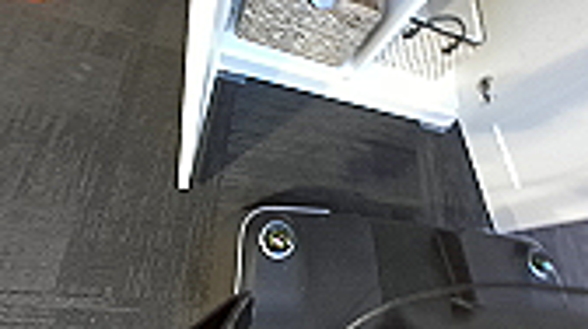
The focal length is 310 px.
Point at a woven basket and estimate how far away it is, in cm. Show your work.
Position in the image: (320, 33)
Opposite edges: (239, 33), (369, 33)
Size in pixels = 369 - 239 = 130 px
Real size: about 32.4 cm
Distance from the camera = focal length * real size / size in pixels = 310 * 32.4 / 130 = 77.3 cm
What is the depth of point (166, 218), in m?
0.693
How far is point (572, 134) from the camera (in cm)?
73.7
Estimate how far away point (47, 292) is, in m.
0.577
